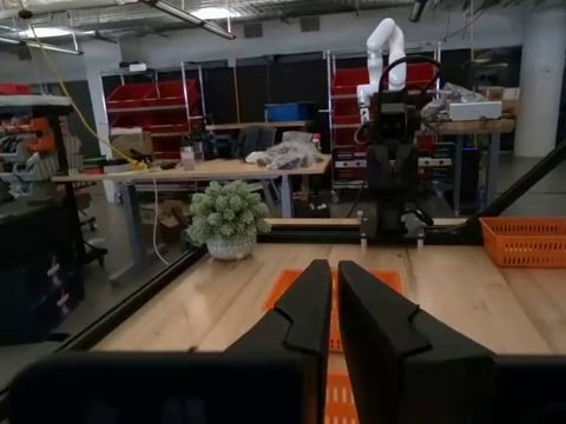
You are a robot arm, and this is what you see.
Is the distance from the camera to pixel (452, 58) greater than the distance to pixel (117, 38)?
(A) No
(B) Yes
(A) No

dist pixel (6, 53) to pixel (452, 58)?
(A) 18 feet
(B) 9 feet
(A) 18 feet

How much farther away does pixel (464, 145) sit than pixel (548, 333)?
(A) 1 foot
(B) 9 feet
(C) 2 feet
(D) 5 feet
(B) 9 feet

is pixel (445, 42) more distant from the lens than pixel (460, 260)
(A) No
(B) Yes
(B) Yes

How distant is pixel (117, 38) from pixel (460, 260)?
(A) 30 feet
(B) 50 feet
(C) 82 feet
(D) 18 feet
(D) 18 feet

